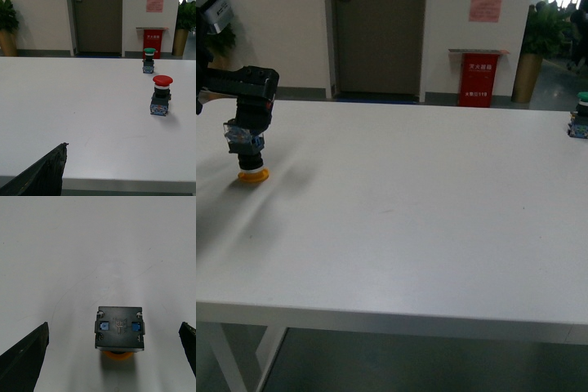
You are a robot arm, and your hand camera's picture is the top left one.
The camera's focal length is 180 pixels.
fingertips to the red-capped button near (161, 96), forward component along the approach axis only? Approximately 0.237 m.
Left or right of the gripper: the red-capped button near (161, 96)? My answer: right.
